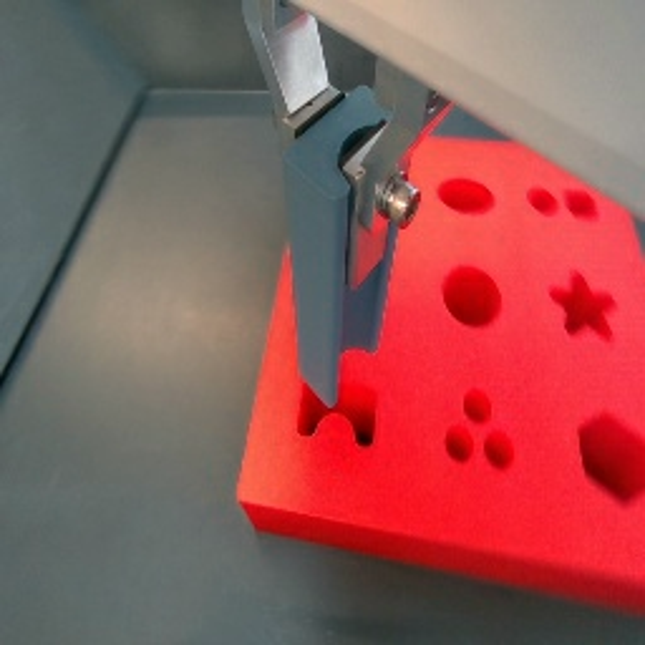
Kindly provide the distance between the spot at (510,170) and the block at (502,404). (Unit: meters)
0.15
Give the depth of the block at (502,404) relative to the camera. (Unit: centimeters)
21
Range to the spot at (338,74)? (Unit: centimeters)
42
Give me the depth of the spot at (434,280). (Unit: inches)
10
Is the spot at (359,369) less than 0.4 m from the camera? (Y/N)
Y
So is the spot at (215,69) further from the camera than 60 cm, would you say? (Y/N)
N
